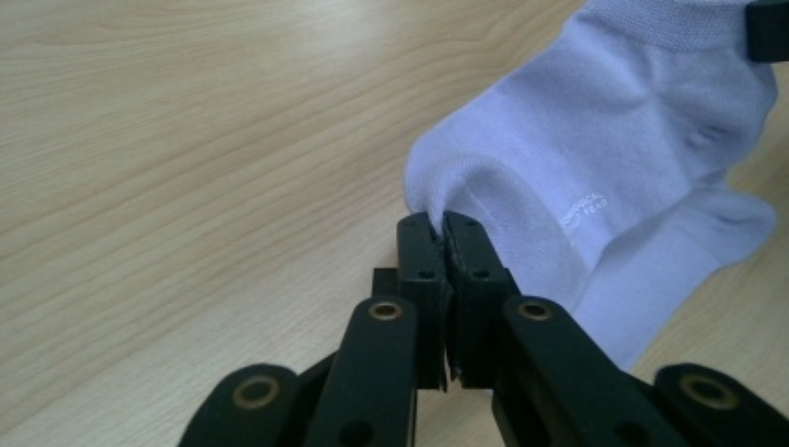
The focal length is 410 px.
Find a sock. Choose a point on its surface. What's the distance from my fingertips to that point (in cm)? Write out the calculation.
Where the fingertips would meet: at (429, 250), depth ≈ 11.4 cm
Sock: at (579, 148), depth ≈ 15.3 cm
Forward = object depth - fingertip depth = 15.3 - 11.4 = 3.9 cm
Right of the fingertips ≈ 6.1 cm
Down from the fingertips ≈ -3.6 cm
Total distance = sqrt(forward^2 + right^2 + down^2) = sqrt(3.9^2 + 6.1^2 + (-3.6)^2) = 8.1 cm
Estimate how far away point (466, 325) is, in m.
0.076
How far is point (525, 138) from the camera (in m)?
0.146
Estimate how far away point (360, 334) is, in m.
0.066
